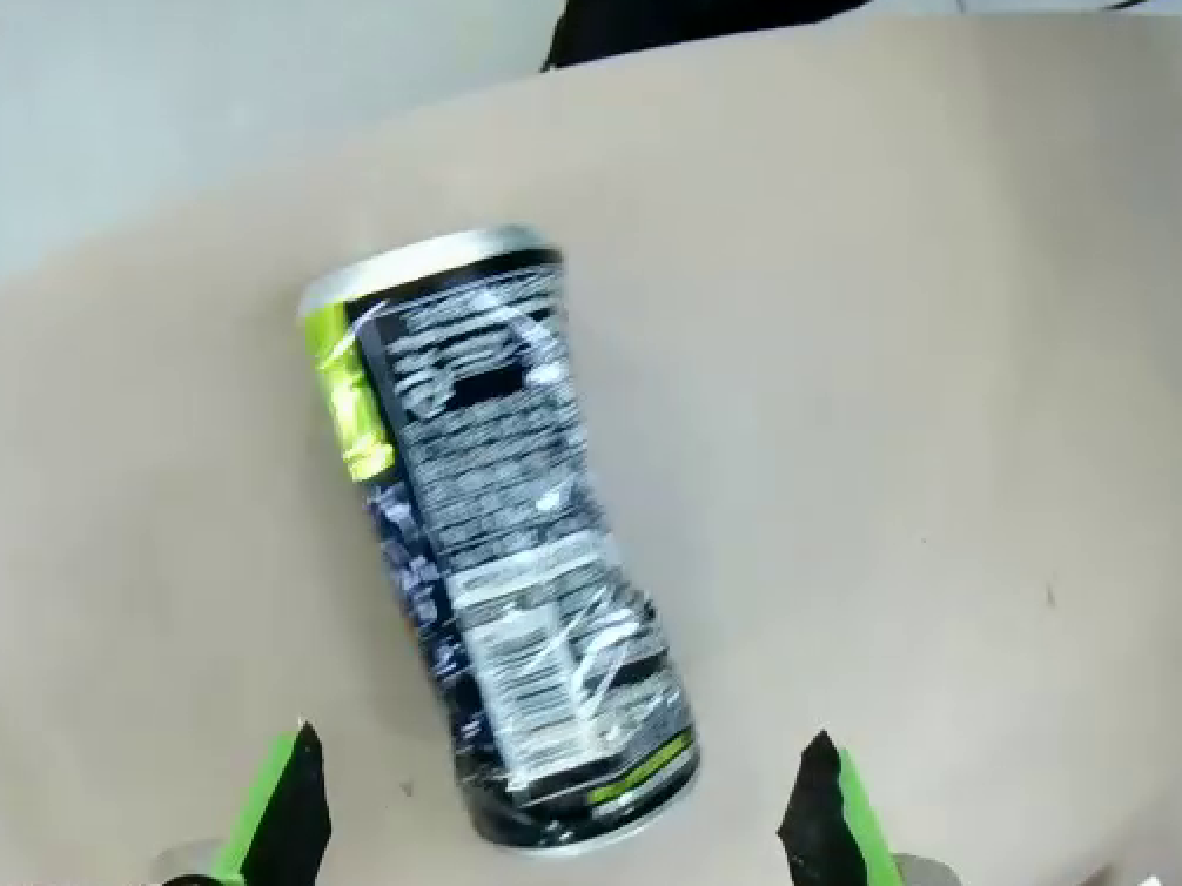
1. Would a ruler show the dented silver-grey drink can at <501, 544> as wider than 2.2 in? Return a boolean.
false
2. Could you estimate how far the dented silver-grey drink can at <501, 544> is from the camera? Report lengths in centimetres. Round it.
15
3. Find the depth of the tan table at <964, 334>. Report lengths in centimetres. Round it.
20
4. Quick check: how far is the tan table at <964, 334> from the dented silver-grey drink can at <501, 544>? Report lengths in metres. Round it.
0.14
